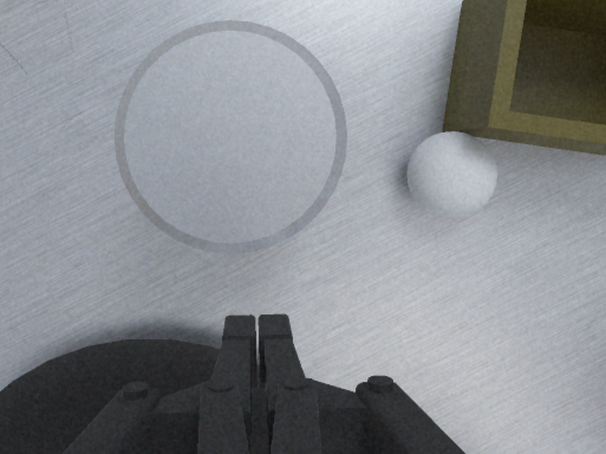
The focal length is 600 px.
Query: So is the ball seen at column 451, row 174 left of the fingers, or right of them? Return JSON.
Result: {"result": "right"}
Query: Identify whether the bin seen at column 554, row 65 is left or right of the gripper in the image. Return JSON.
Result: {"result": "right"}
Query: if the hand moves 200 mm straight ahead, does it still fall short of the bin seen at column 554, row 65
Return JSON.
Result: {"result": false}
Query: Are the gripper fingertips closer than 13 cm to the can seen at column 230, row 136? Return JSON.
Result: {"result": true}
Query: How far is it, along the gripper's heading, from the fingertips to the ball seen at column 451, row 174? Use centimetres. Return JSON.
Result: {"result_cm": 10.3}
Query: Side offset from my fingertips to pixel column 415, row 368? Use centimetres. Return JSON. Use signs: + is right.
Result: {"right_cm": 8.0}
